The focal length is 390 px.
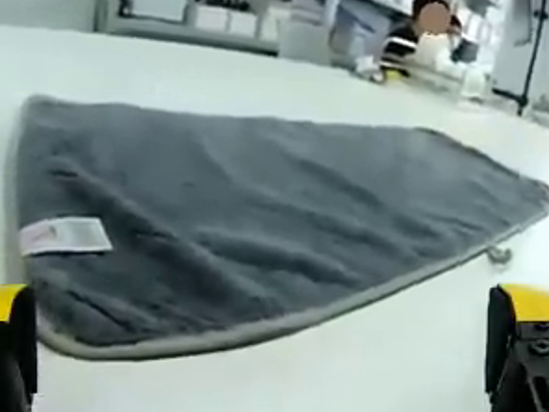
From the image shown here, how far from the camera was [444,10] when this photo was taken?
204.8 cm

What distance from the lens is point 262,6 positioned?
2.921 m

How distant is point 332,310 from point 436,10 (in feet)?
7.925

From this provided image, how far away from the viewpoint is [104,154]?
0.305 m

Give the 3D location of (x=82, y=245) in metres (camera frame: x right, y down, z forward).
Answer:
(-0.105, 0.026, 0.200)

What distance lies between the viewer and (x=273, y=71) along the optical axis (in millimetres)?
978

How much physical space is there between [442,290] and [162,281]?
0.614 feet

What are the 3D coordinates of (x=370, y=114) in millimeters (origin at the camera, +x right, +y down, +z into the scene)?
(193, -179, 755)

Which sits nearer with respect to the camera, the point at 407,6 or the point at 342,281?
the point at 342,281

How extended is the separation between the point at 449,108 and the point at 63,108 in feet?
3.905

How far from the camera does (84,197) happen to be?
241 millimetres

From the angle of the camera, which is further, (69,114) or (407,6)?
(407,6)

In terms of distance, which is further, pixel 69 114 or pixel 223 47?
pixel 223 47

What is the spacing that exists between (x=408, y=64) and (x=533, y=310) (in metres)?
1.545

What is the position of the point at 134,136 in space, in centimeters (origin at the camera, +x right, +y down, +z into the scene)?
(-13.4, -6.3, 35.6)

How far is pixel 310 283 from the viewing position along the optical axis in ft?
0.763

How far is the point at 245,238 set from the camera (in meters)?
0.255

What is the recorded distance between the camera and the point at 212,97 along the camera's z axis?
58.1cm

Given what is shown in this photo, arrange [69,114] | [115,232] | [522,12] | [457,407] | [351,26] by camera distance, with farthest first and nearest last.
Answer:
[522,12]
[351,26]
[69,114]
[115,232]
[457,407]

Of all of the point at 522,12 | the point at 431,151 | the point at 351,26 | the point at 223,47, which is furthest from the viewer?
the point at 522,12

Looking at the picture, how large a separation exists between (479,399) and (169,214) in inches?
8.74

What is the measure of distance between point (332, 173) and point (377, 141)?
19.2 centimetres

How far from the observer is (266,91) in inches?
28.06
